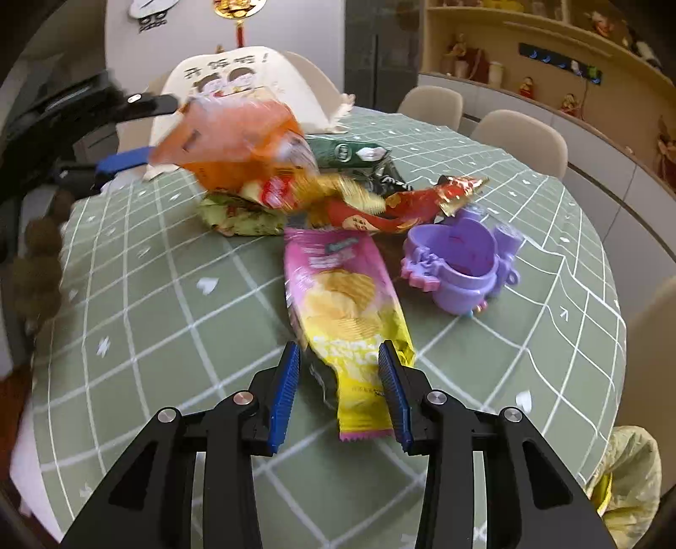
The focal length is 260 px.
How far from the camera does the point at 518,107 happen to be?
29.39 inches

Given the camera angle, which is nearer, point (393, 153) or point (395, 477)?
point (395, 477)

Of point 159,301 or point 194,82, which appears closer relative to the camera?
point 159,301

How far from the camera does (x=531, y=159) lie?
0.616 meters

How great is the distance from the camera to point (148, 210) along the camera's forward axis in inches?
10.01

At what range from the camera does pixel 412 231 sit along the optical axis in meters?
0.155

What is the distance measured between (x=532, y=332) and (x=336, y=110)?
71.7 centimetres

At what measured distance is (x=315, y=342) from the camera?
12.0cm

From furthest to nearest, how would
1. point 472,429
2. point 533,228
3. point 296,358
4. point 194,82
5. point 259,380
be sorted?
point 194,82 → point 533,228 → point 296,358 → point 259,380 → point 472,429

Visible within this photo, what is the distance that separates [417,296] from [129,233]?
0.991 feet

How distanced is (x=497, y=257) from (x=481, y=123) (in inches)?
37.45

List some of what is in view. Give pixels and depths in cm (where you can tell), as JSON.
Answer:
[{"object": "purple toy cup", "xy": [460, 261], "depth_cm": 15.5}, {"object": "orange bag", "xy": [236, 143]}, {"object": "green grid cloth", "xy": [169, 296], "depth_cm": 16.1}, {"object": "yellow-lined bin", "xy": [625, 477]}]

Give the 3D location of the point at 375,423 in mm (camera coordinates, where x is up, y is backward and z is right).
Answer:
(-60, -101, 16)

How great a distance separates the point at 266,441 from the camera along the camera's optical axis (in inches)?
2.43

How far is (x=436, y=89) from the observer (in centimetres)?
92.5

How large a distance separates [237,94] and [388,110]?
147.1cm

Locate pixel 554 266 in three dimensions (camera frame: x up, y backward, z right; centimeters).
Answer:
(1.7, -19.1, 21.1)

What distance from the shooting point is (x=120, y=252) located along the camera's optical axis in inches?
7.84
